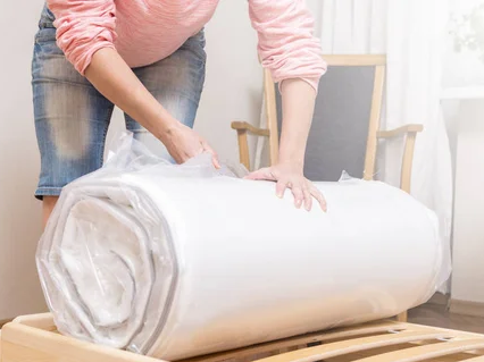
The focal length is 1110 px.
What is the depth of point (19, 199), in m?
3.672
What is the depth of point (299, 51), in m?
2.654
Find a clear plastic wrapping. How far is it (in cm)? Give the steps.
Pixel: (224, 257)
Opposite edges: (36, 257), (439, 257)
Span in the image = 439 - 36 = 403 px
Actual span ~ 82.9 cm
Distance from the camera = focal length * actual span / span in the image = 1110 * 82.9 / 403 = 228.3 cm
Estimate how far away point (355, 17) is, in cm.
467.5
